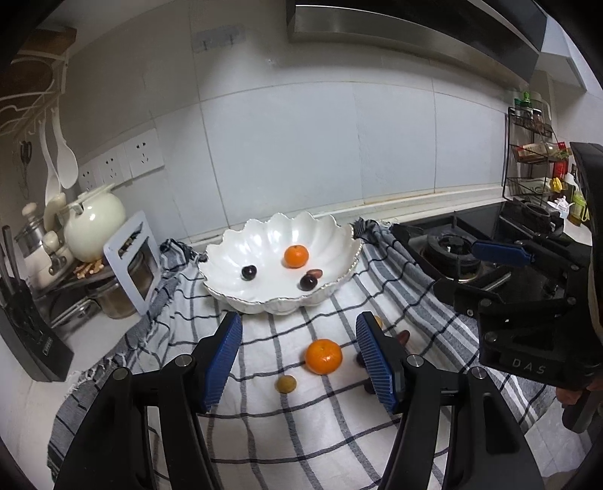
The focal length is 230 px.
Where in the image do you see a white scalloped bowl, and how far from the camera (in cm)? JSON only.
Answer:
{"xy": [332, 241], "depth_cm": 46.4}

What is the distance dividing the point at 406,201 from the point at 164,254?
634 mm

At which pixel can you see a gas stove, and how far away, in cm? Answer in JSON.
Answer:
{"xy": [452, 249], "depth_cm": 36.3}

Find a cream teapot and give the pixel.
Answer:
(94, 219)

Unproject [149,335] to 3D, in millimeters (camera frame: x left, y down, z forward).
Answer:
(260, 139, 326)

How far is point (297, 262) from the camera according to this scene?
43.1cm

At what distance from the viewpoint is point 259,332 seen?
32.8 cm

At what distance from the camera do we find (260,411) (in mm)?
220

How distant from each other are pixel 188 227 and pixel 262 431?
0.46m

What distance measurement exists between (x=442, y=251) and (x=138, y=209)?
647mm

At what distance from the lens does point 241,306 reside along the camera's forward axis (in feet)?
0.99

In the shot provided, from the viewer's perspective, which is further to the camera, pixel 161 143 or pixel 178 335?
pixel 161 143

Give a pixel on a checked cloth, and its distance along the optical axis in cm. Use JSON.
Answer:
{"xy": [286, 426], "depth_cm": 20.3}

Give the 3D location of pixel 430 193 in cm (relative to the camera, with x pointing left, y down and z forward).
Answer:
(-40.0, -19.0, 60.1)

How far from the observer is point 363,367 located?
257 millimetres

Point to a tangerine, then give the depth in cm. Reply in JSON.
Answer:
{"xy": [296, 256], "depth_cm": 42.9}

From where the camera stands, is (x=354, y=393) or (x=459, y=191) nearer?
(x=354, y=393)

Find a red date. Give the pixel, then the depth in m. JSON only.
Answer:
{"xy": [314, 272], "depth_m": 0.399}

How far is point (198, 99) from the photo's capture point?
36.4 cm

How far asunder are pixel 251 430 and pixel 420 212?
65.3cm

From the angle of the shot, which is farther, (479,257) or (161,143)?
(161,143)

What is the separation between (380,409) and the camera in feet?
0.67

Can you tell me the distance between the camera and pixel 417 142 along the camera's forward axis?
51.1cm
